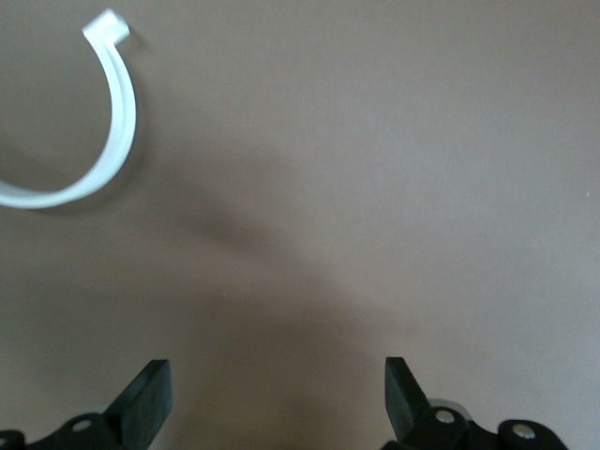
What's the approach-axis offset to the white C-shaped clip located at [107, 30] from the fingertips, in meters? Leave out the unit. 0.113
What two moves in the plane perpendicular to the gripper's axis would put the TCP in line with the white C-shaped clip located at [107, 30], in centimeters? left 13.1 / up 19.7
